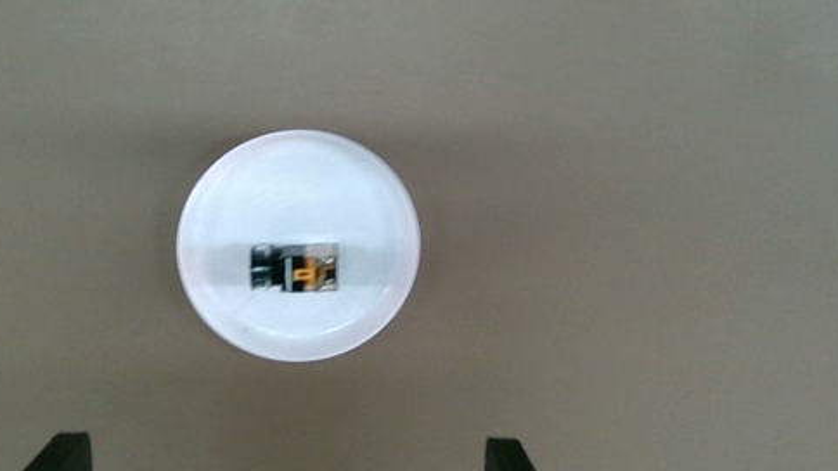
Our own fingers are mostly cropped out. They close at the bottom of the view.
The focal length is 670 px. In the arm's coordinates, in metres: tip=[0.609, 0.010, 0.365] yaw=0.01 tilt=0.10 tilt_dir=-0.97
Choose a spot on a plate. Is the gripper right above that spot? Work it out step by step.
Plate: at (302, 179)
Going straight down, the gripper lands at: (291, 194)
Gap right in the image ≈ 0.008 m
Gap up in the image ≈ 0.012 m
Image right, in the arm's axes = (cos(yaw), sin(yaw)) = (cos(0.01), sin(0.01)) = (1.000, 0.010)
Image up, in the arm's axes = (-sin(yaw), cos(yaw)) = (-0.010, 1.000)
Move = gap right × image right + gap up × image up = 0.008 × (1.000, 0.010) + 0.012 × (-0.010, 1.000) = (0.008, 0.012) m
Target = tip + move = (0.609, 0.010) + (0.008, 0.012) = (0.617, 0.022) m
Distance to move = √(0.008² + 0.012²) = 0.014 m
Lined up (within 0.02 m)? 0.014 < 0.02, so yes
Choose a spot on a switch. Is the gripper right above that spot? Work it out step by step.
Switch: at (296, 269)
Going straight down, the gripper lands at: (291, 194)
Gap right in the image ≈ 0.002 m
Gap up in the image ≈ -0.051 m
Image right, in the arm's axes = (cos(yaw), sin(yaw)) = (cos(0.01), sin(0.01)) = (1.000, 0.010)
Image up, in the arm's axes = (-sin(yaw), cos(yaw)) = (-0.010, 1.000)
Move = gap right × image right + gap up × image up = 0.002 × (1.000, 0.010) + (-0.051) × (-0.010, 1.000) = (0.003, -0.051) m
Target = tip + move = (0.609, 0.010) + (0.003, -0.051) = (0.612, -0.041) m
Distance to move = √(0.003² + (-0.051)²) = 0.051 m
Lined up (within 0.02 m)? 0.051 ≥ 0.02, so no
